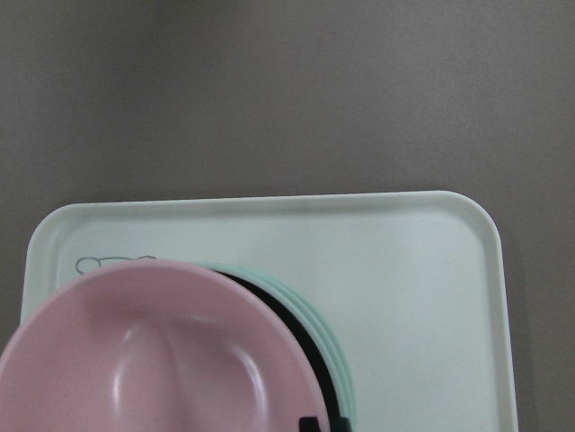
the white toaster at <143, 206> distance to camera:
not in view
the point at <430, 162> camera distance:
27 centimetres
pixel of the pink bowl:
<161, 359>
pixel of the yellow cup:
yellow cup not visible
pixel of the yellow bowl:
not found
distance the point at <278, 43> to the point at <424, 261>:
18 centimetres
